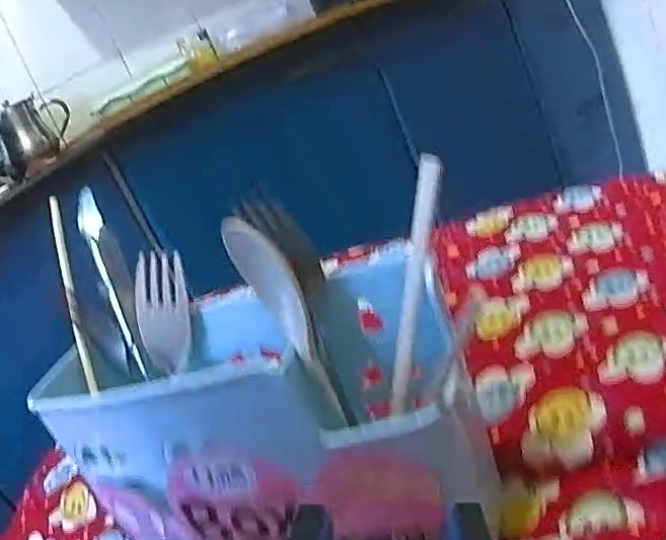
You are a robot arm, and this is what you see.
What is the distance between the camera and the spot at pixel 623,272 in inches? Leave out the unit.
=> 13.7
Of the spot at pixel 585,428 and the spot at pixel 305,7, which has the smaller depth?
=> spot at pixel 585,428
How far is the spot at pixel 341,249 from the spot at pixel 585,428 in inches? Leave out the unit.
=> 30.7
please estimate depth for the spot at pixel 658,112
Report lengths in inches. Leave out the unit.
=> 56.4
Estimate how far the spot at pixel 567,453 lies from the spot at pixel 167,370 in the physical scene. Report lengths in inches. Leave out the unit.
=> 7.5
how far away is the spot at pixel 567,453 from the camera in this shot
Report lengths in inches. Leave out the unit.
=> 10.0
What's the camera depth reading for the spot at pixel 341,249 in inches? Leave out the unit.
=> 40.2
